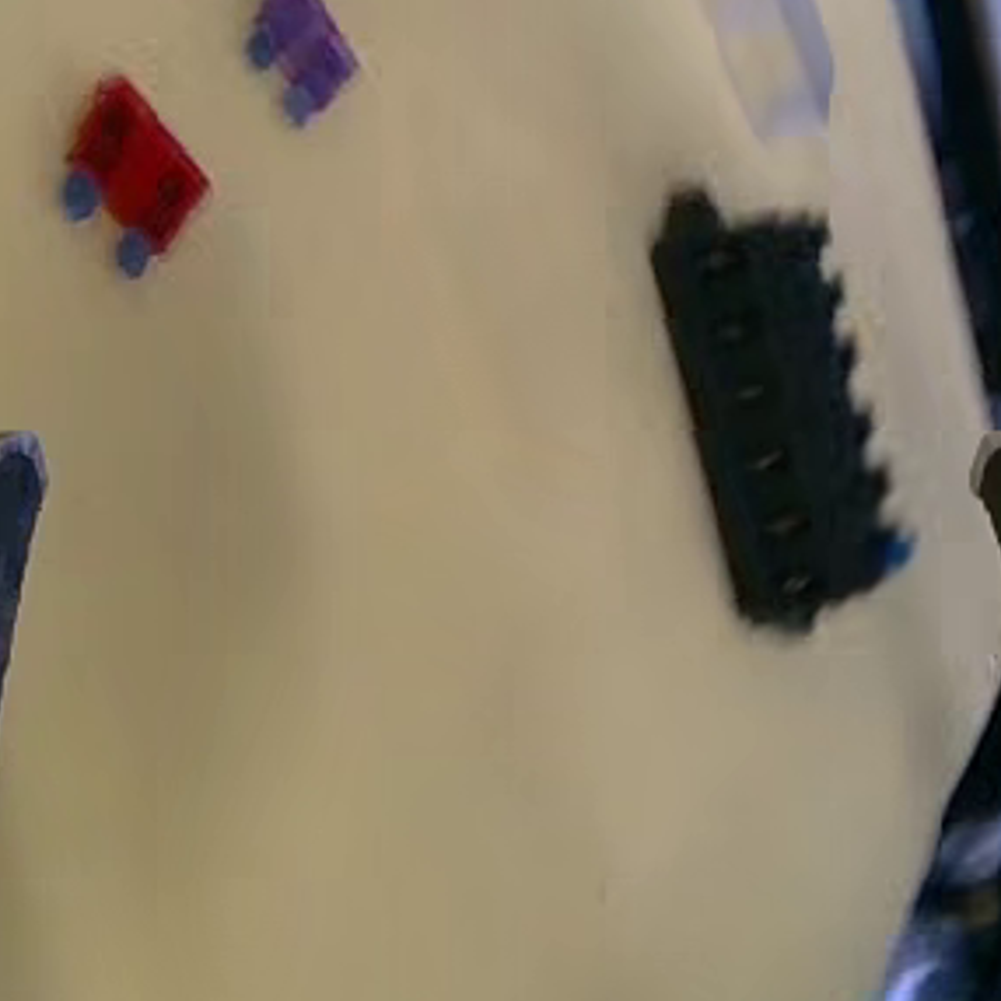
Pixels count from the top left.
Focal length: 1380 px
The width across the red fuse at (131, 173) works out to 0.018m.
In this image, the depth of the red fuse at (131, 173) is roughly 0.162m.
